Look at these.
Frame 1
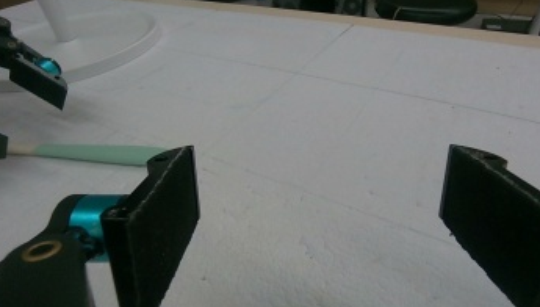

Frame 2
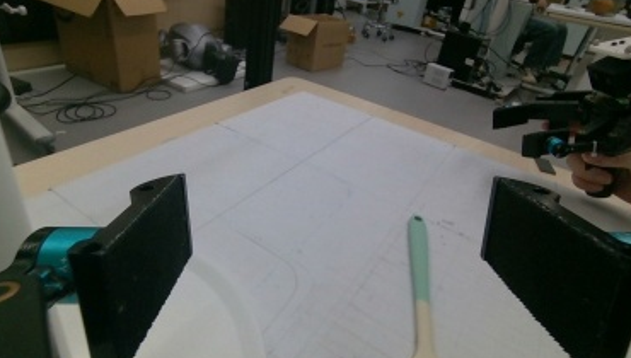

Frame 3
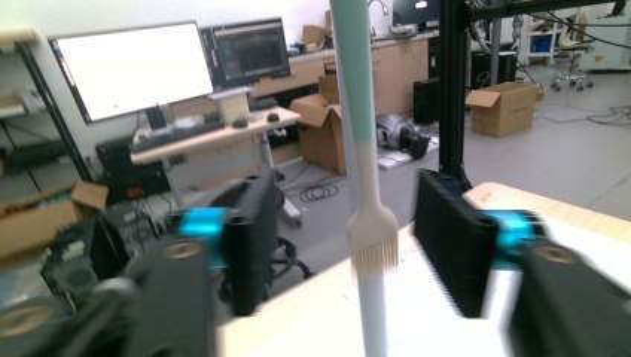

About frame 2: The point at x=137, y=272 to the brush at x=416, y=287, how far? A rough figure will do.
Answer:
Around 24 cm.
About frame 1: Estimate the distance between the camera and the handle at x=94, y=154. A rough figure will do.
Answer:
Its depth is about 23 cm.
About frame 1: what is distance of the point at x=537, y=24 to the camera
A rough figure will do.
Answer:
141 cm, roughly.
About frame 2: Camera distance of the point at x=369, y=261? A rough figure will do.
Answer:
Around 30 cm.
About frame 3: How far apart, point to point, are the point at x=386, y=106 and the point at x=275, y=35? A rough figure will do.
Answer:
163 cm or so.
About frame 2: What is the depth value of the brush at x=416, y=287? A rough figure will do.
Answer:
It's roughly 28 cm from the lens.
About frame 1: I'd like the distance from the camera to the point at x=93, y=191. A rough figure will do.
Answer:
Somewhere near 21 cm.
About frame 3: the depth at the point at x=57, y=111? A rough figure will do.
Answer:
About 220 cm.
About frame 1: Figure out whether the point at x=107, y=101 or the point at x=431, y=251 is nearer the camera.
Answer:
The point at x=431, y=251 is nearer the lens.
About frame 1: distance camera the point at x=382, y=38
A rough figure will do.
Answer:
34 cm from the camera.
